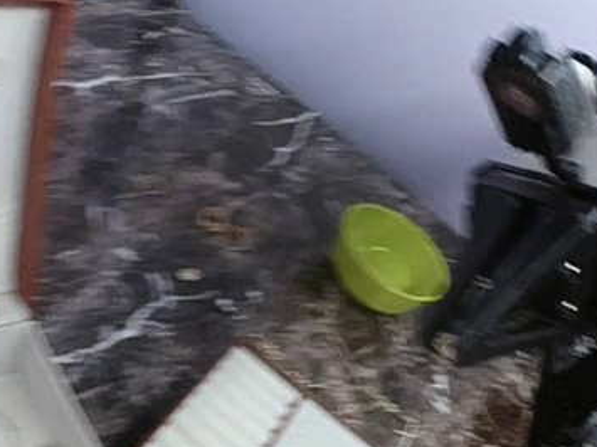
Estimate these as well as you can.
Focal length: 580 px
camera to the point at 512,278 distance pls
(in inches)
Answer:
9.0 in
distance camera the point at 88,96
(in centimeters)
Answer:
52.5 cm
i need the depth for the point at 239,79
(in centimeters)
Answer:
69.9 cm
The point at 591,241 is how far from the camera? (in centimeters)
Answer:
23.1 cm
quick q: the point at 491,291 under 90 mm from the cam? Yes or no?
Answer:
No
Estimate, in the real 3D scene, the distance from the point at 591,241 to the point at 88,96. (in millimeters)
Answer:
462 mm
